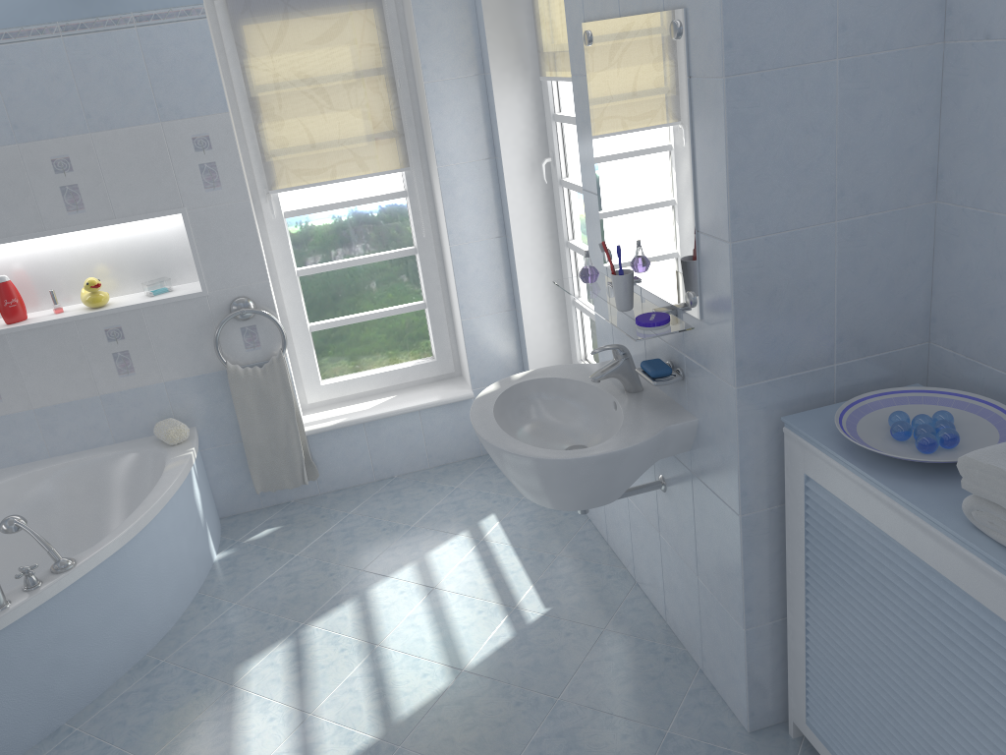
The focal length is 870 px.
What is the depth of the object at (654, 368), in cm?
224.7
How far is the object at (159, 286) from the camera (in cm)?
356.4
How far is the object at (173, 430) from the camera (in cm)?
355.3
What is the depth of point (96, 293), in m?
3.429
